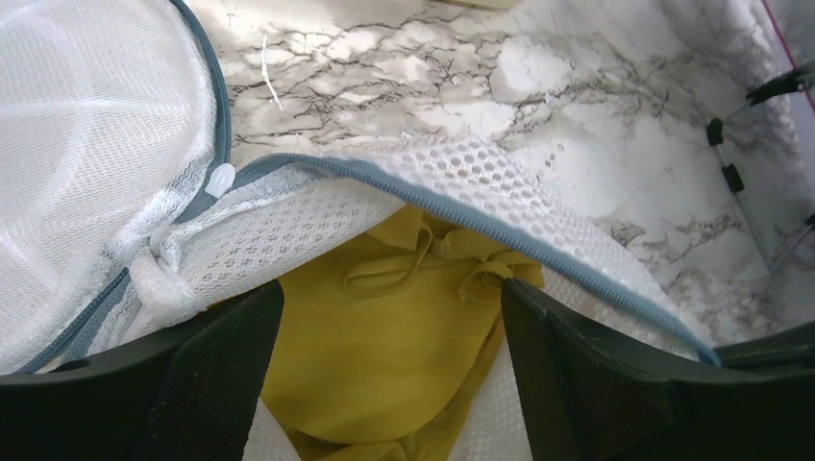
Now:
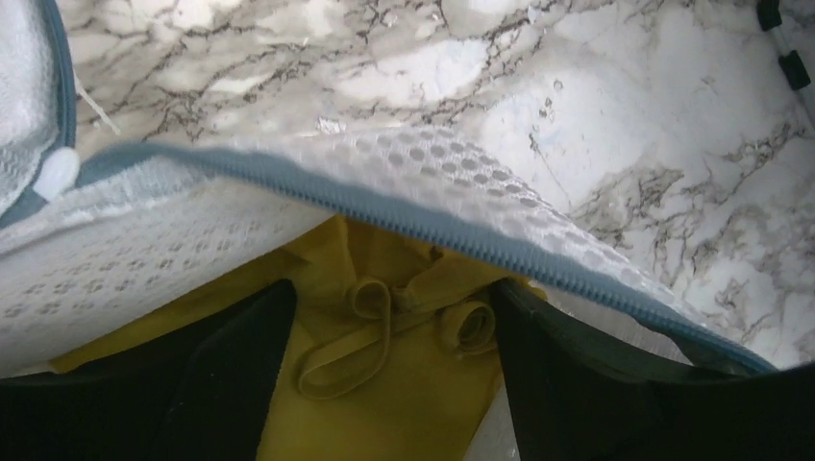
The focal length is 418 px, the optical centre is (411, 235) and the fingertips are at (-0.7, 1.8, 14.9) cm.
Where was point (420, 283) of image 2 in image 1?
[455, 239]
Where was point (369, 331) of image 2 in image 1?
[404, 260]
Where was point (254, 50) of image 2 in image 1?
[369, 79]
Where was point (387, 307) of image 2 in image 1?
[425, 248]
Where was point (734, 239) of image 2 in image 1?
[682, 291]
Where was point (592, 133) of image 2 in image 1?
[580, 186]
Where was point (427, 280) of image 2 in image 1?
[460, 239]
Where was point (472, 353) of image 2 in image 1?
[473, 299]
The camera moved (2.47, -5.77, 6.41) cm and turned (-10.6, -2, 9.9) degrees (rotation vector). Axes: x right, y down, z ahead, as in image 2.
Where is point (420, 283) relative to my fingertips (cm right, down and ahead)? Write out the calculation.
Same point in image 1: (455, 239)
Lens distortion: small
Corrected for the turn = (455, 239) rotated by (10.6, 2, -9.9) degrees = (464, 152)
Shift in y = 152 − 283 = -131 px
Pixels from centre = 152 − 235 = -83 px
Depth = (focal length × move down − pixels from centre × move ahead) ÷ shift = (418 × (-5.77) − (-83) × 6.41) ÷ (-131) = (-2411.86 − (-532.03)) ÷ (-131) = -1879.83 ÷ (-131) = 14.3 cm
Right of the camera = (x − centre x) × depth ÷ focal length = (420 − 411) × 14.3 ÷ 418 = 0.3 cm
Down from the camera = (y − centre y) × depth ÷ focal length = (283 − 235) × 14.3 ÷ 418 = 1.6 cm
Offset = (right, down, depth) − fingertips = (0.3, 1.6, 14.3) − (-0.7, 1.8, 14.9) = (1.0, -0.2, -0.6) cm
Is that point where the fingertips would close? yes
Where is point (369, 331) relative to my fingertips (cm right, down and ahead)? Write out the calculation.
Same point in image 1: (404, 260)
Lens distortion: small
Corrected for the turn = (404, 260) rotated by (10.6, 2, -9.9) degrees = (416, 182)
Shift in y = 182 − 331 = -149 px
Pixels from centre = 182 − 235 = -53 px
Depth = (focal length × move down − pixels from centre × move ahead) ÷ shift = (418 × (-5.77) − (-53) × 6.41) ÷ (-149) = (-2411.86 − (-339.73)) ÷ (-149) = -2072.13 ÷ (-149) = 13.9 cm
Right of the camera = (x − centre x) × depth ÷ focal length = (369 − 411) × 13.9 ÷ 418 = -1.4 cm
Down from the camera = (y − centre y) × depth ÷ focal length = (331 − 235) × 13.9 ÷ 418 = 3.2 cm
Offset = (right, down, depth) − fingertips = (-1.4, 3.2, 13.9) − (-0.7, 1.8, 14.9) = (-0.7, 1.4, -1.0) cm
Is that point where the fingertips would close? yes
